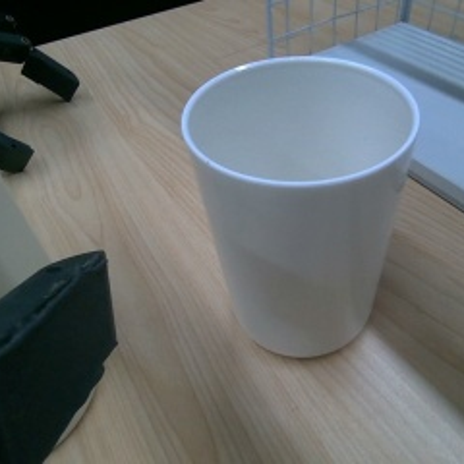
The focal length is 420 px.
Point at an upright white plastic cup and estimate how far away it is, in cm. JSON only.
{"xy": [304, 203], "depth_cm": 11.1}
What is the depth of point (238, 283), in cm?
15.6
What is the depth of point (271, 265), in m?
0.136
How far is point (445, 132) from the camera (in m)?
0.265
